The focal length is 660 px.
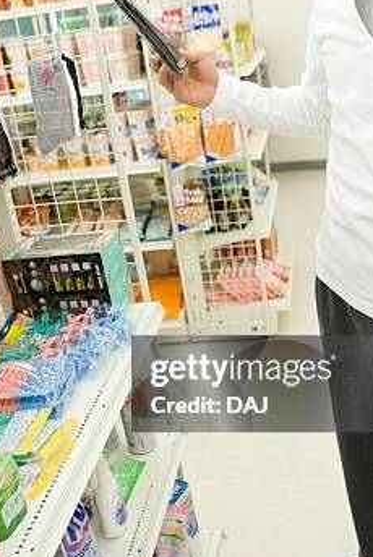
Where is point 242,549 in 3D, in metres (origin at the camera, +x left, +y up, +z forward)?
(-0.18, -0.86, 2.17)

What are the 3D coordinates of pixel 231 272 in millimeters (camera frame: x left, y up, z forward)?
(-224, 32, 3275)

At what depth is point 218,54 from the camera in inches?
107

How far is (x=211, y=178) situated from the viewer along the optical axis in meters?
3.07

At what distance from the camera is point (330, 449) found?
2568mm

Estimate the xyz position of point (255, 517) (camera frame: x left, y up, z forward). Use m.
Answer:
(-0.23, -0.80, 2.29)

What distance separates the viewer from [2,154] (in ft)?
4.75

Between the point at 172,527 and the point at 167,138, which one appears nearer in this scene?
the point at 172,527

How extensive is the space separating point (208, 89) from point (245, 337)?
185 centimetres

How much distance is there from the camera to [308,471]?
246cm

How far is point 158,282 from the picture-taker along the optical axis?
3.43m

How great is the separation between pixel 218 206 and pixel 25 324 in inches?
67.2

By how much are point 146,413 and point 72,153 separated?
65.1 inches

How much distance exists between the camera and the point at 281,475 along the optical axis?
2.47m

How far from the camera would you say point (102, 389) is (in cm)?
136

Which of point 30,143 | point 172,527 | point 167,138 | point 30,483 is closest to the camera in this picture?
point 30,483

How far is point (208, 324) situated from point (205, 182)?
2.31 feet

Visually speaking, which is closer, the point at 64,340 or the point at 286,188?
the point at 64,340

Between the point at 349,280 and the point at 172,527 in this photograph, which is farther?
the point at 172,527

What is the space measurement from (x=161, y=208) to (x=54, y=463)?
7.54 ft

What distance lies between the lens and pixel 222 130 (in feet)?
9.01

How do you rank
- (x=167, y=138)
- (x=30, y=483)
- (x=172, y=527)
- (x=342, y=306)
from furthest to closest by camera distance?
(x=167, y=138)
(x=172, y=527)
(x=342, y=306)
(x=30, y=483)

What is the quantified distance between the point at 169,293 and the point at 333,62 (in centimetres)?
220
